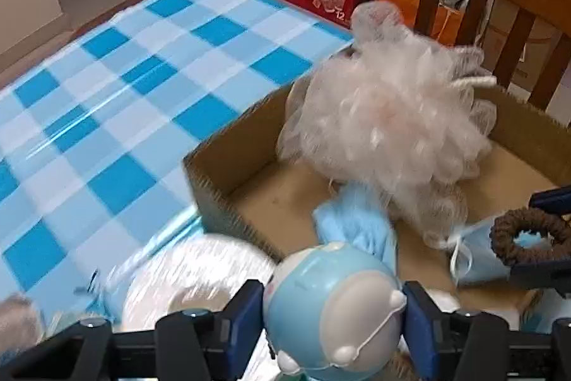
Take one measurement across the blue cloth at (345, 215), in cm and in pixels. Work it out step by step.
True size ≈ 6.6 cm
Edge pixels: (319, 205), (396, 236)
Apparent size = √((396 − 319)² + (236 − 205)²) = 83 px
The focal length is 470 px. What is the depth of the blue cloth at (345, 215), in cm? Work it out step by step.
Distance = focal length × true size ÷ apparent size = 470 × 6.6 ÷ 83 = 37.4 cm
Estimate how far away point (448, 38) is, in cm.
163.0
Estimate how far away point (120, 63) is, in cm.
52.8
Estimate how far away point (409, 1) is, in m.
1.570
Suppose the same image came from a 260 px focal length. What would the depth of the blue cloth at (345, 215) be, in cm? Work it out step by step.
Distance = focal length × true size ÷ apparent size = 260 × 6.6 ÷ 83 = 20.7 cm
